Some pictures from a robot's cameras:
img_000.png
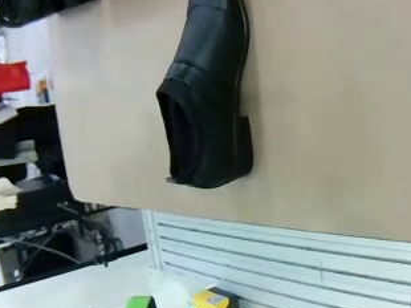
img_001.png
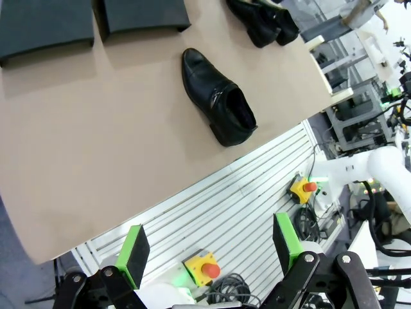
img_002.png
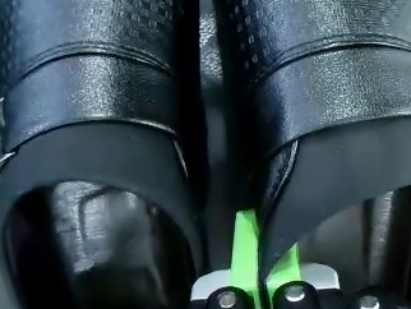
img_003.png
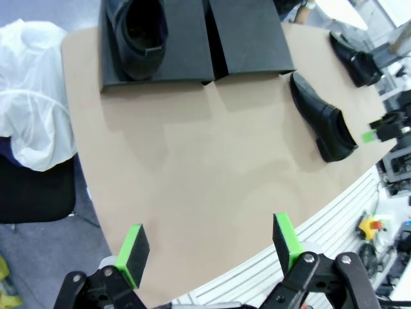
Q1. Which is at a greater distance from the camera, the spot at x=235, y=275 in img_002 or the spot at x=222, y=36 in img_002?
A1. the spot at x=222, y=36 in img_002

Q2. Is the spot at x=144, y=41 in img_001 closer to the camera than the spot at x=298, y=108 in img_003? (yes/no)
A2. yes

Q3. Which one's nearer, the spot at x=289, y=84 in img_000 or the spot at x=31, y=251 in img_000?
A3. the spot at x=289, y=84 in img_000

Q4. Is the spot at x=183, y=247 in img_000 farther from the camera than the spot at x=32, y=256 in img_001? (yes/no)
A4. yes

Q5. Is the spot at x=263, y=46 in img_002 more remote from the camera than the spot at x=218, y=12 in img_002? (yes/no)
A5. no

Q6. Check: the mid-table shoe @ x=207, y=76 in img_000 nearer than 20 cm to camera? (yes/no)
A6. no

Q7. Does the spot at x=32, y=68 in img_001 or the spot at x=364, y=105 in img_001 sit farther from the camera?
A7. the spot at x=364, y=105 in img_001

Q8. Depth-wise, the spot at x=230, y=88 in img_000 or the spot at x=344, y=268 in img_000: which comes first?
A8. the spot at x=230, y=88 in img_000

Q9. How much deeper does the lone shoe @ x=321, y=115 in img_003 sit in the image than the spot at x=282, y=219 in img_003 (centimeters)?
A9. 40.7 cm

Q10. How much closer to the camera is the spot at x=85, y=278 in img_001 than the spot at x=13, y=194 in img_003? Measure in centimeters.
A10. 57.8 cm

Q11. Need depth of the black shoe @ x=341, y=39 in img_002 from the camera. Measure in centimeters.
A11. 11.9 cm

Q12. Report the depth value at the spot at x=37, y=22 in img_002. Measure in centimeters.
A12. 13.3 cm

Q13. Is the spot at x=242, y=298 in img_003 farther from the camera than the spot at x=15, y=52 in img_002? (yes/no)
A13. yes

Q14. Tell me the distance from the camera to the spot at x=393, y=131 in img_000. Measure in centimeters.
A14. 41.5 cm

